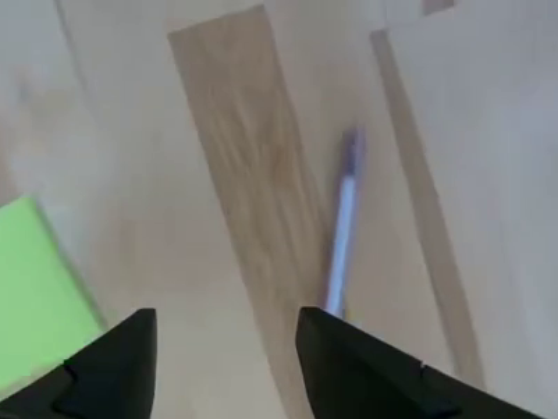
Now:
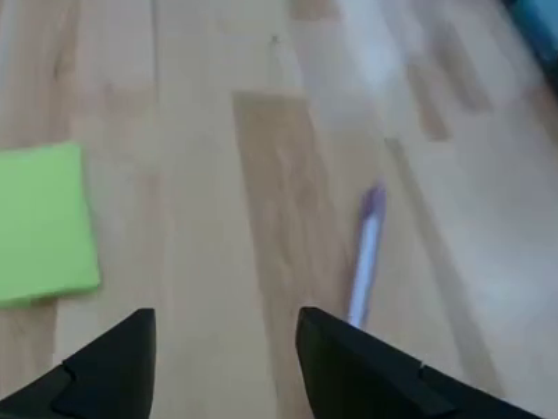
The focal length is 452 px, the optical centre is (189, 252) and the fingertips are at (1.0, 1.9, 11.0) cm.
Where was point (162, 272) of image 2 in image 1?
[153, 298]
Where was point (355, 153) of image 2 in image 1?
[330, 78]
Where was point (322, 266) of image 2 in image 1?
[301, 247]
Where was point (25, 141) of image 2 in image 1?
out of view
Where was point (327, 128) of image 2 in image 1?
[294, 48]
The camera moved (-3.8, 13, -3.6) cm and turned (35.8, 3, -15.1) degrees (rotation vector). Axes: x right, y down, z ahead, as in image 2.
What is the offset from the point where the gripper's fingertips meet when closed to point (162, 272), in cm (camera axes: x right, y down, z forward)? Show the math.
Match in image 1: (153, 298)
Lens distortion: small
With the camera's turn undone = (153, 298) rotated by (-35.8, -3, 15.1) degrees = (52, 630)
Parallax in y = 630 - 272 = 358 px
Pixels from centre = 630 - 252 = 378 px
Depth = (focal length · move down - pixels from centre · move ahead) / parallax = (452 · 13 - 378 · (-3.6)) / 358 = (5876 - (-1360.8)) / 358 = 7236.8 / 358 = 20.2 cm
Right of the camera = (x - centre x) · depth / focal length = (162 - 189) · 20.2 / 452 = -1.2 cm
Down from the camera = (y - centre y) · depth / focal length = (272 - 252) · 20.2 / 452 = 0.9 cm
From the fingertips = (right, down, depth) - fingertips = (-1.2, 0.9, 20.2) - (1.0, 1.9, 11.0) = (-2.2, -1.0, 9.2) cm
Is that point where the fingertips would close? no
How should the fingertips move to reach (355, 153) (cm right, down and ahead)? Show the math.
Match in image 1: (330, 78)
Lens distortion: small
With the camera's turn undone = (330, 78) rotated by (-35.8, -3, 15.1) degrees = (304, 407)
Parallax in y = 407 - 153 = 254 px
Pixels from centre = 407 - 252 = 155 px
Depth = (focal length · move down - pixels from centre · move ahead) / parallax = (452 · 13 - 155 · (-3.6)) / 254 = (5876 - (-558)) / 254 = 6434 / 254 = 25.3 cm
Right of the camera = (x - centre x) · depth / focal length = (355 - 189) · 25.3 / 452 = 9.3 cm
Down from the camera = (y - centre y) · depth / focal length = (153 - 252) · 25.3 / 452 = -5.5 cm
From the fingertips = (right, down, depth) - fingertips = (9.3, -5.5, 25.3) - (1.0, 1.9, 11.0) = (8.3, -7.4, 14.3) cm
Is that point where the fingertips would close? no
